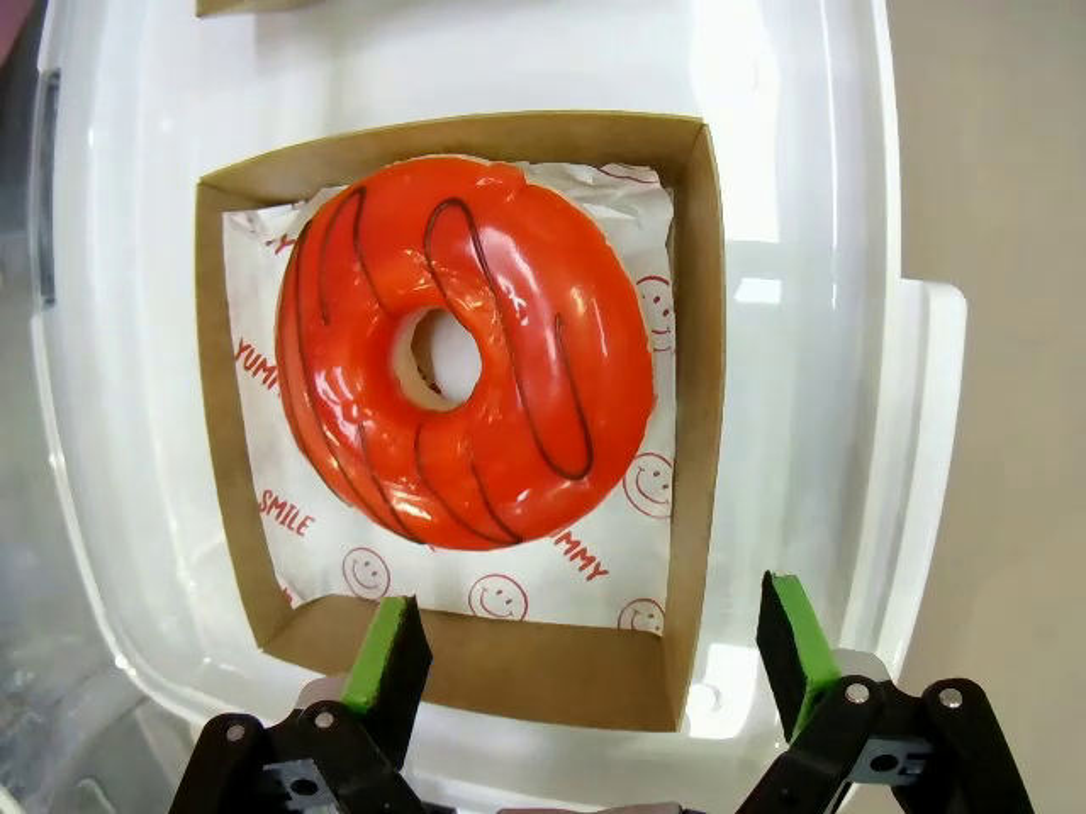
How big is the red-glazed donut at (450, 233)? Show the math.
True size ~ 8.9 cm
Edge pixels: (412, 159), (508, 544)
Size in pixels = sqrt((508 - 412)**2 + (544 - 159)**2) = 397 px
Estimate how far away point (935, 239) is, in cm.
13.0
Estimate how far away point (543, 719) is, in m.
0.15
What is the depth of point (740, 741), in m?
0.18
